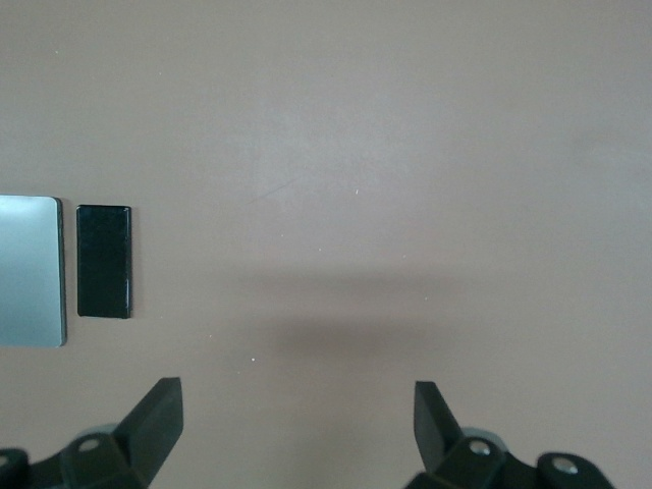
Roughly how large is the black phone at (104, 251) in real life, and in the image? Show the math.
Physical span ≈ 15.5 cm
Edges: (104, 206), (105, 317)
Apparent span = √((105 - 104)² + (317 - 206)²) = 111 px
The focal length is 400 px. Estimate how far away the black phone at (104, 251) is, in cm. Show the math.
Depth = focal length · physical span / apparent span = 400 · 15.5 / 111 = 55.9 cm
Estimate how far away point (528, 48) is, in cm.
51.6
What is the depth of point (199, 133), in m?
0.530
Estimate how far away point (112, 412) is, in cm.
56.9
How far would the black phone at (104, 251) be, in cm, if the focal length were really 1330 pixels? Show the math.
Depth = focal length · physical span / apparent span = 1330 · 15.5 / 111 = 185.7 cm
